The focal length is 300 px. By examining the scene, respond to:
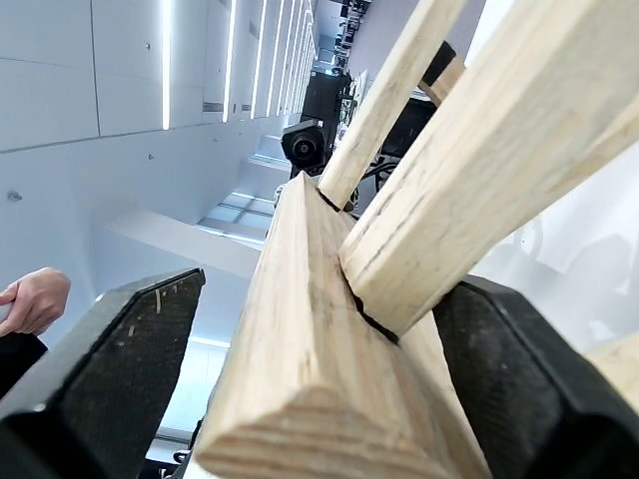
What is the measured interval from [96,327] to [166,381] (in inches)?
1.04

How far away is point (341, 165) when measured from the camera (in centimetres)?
17.1

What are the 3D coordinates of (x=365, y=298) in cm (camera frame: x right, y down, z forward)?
(1.2, 1.0, 7.3)

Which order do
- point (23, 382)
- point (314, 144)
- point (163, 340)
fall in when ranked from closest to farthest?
point (23, 382), point (163, 340), point (314, 144)

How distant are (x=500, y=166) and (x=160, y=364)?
0.09m

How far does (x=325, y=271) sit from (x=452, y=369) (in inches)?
1.57

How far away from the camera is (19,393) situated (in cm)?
4.9

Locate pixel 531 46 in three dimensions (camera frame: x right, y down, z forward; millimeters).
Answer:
(37, -37, 52)

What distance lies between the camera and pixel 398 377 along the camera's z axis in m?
0.07

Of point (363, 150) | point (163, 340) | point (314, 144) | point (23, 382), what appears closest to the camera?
point (23, 382)

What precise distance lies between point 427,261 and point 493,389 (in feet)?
0.09

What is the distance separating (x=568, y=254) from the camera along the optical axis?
29.6cm

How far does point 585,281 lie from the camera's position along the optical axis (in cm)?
27.4

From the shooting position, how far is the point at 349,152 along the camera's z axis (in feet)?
0.56

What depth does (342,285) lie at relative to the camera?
3.21 inches

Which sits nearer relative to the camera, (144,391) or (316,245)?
(144,391)

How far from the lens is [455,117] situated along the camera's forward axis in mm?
63

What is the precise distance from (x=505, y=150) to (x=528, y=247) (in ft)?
1.17

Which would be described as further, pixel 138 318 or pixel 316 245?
pixel 316 245

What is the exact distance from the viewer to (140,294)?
70 mm

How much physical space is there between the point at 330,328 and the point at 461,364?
0.107 ft

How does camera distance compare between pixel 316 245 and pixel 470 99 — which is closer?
pixel 470 99

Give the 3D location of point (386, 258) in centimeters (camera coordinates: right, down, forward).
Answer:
(1.6, 0.0, 6.8)
